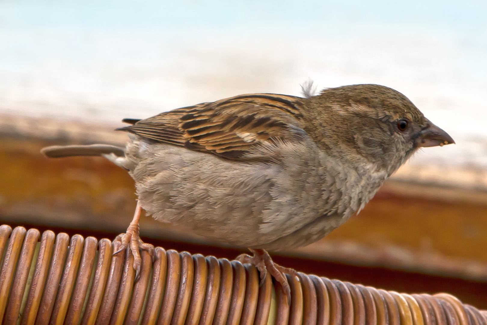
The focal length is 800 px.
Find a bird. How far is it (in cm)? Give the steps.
Pixel: (266, 165)
Edges: (44, 154), (450, 136)
Size in pixels = √((450 − 44)² + (154 − 136)²) = 406 px
Real size ≈ 14.0 cm
Depth = focal length × real size / size in pixels = 800 × 14.0 / 406 = 27.6 cm
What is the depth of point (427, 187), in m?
0.300
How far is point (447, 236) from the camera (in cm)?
29.9
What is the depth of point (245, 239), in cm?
25.5
